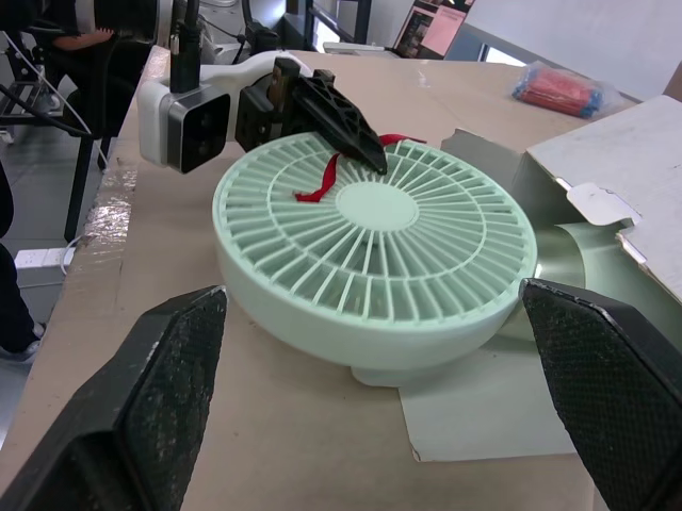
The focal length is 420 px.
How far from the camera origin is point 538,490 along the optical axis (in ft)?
0.587

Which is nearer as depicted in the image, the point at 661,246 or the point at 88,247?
the point at 661,246

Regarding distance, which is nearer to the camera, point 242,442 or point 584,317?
point 584,317

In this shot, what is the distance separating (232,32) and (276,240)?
19.3cm

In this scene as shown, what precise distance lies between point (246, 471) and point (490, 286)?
0.406 feet

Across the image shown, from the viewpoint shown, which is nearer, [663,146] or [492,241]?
[492,241]

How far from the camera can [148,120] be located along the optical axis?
225mm

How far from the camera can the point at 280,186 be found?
0.200m

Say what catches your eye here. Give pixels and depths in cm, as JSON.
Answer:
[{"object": "thin red ribbon", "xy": [328, 182], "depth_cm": 20.4}]

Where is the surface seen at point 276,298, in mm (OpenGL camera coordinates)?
(-22, -14, -147)

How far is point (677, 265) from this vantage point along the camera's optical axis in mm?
171

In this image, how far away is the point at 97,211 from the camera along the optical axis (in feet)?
0.975

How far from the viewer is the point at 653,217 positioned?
0.193 metres

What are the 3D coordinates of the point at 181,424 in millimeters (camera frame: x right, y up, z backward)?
(-27, -29, -72)

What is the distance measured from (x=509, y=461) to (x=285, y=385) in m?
0.109

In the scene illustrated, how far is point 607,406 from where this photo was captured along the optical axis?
69 millimetres

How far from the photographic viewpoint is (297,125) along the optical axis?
0.247m

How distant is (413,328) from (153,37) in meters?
0.231
